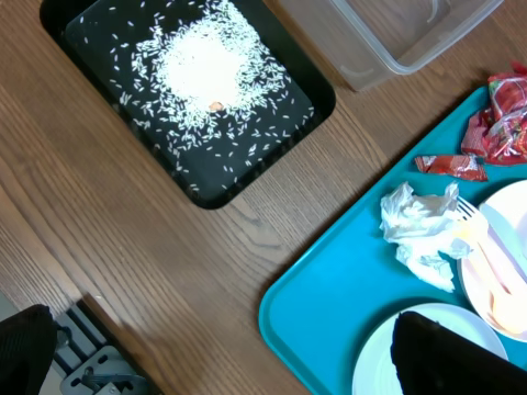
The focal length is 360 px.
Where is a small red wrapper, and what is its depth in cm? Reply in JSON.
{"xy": [459, 166], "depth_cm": 39.2}
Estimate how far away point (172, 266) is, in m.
0.392
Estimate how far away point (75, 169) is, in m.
0.384
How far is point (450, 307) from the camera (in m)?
0.401
